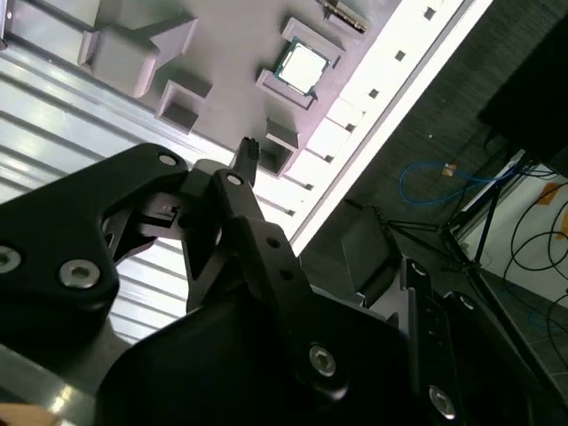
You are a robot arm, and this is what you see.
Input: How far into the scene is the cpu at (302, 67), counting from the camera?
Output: Maybe 0.307 m.
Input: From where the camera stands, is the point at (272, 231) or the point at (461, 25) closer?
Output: The point at (272, 231) is nearer the lens.
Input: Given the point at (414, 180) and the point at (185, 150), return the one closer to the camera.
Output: The point at (185, 150) is closest.
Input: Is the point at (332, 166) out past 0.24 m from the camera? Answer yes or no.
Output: Yes
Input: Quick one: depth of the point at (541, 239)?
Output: Estimated at 1.351 m.
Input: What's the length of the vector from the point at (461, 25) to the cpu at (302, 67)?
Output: Somewhere around 0.146 m.
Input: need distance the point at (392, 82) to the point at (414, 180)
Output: It's about 1.110 m.
